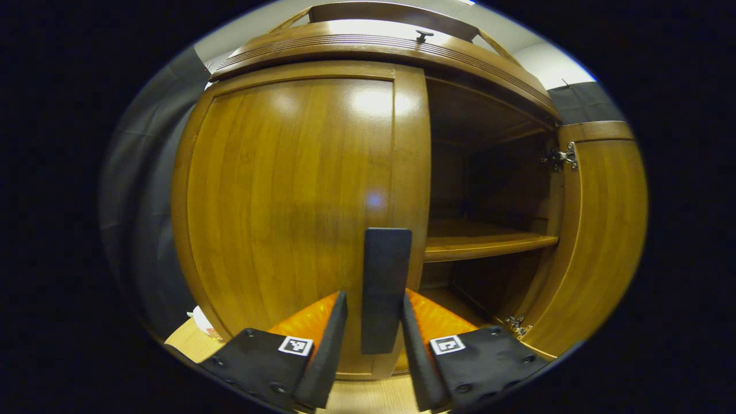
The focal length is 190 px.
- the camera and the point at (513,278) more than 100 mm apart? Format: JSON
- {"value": true}
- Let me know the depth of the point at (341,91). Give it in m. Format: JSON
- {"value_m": 0.128}
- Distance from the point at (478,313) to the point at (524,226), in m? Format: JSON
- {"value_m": 0.281}
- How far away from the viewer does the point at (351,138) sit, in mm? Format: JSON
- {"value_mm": 135}
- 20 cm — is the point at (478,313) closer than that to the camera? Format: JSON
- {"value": false}
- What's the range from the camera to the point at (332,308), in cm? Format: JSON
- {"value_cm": 11.0}
